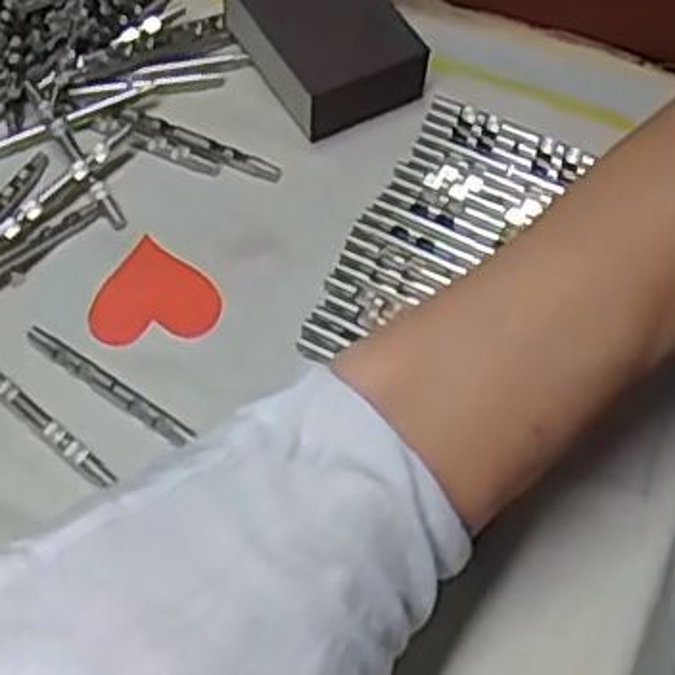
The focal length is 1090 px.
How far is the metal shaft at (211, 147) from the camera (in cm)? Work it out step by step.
Edges: (126, 117), (278, 179)
Actual size ≈ 5.7 cm
Size in pixels = √((278 - 126)² + (179 - 117)²) = 164 px
Distance from the camera = focal length · actual size / size in pixels = 1090 · 5.7 / 164 = 37.9 cm
